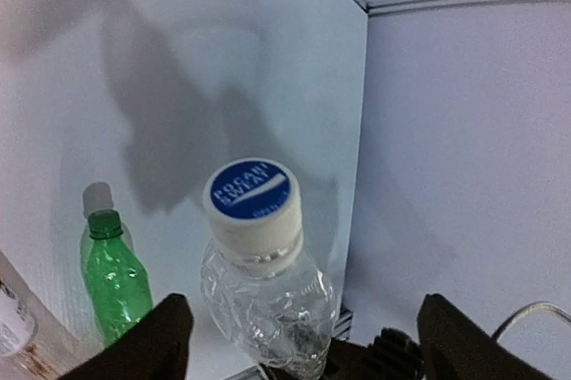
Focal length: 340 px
To keep the labelled bottle at [271, 300] from colliding with the green bottle at [117, 285], which sideways direction in the image should it not be moved, left or right?
Answer: Left
Which arrow key, left or right, moves a cursor on this image from the white cap at [251, 195] toward the small dark green plastic cap at [103, 222]?
Answer: Left
If a visual-servo error is the white cap at [251, 195]'s pixel position minus the small dark green plastic cap at [103, 222]'s, does the x part of that error point right or left?
Answer: Right
To get the white cap at [251, 195] sharp after focusing on the green bottle at [117, 285], would the focus have to move closer in?
Answer: Yes
First claim: the small dark green plastic cap at [103, 222] is not nearer the camera than the white cap at [251, 195]. Second claim: the white cap at [251, 195] is not nearer the camera than the small dark green plastic cap at [103, 222]. Which is accurate, the second claim or the first claim?
Answer: The first claim
If the labelled bottle at [271, 300] tows the green bottle at [117, 285] behind it, which way is the pair heading in the image, right or left?
Answer: Right
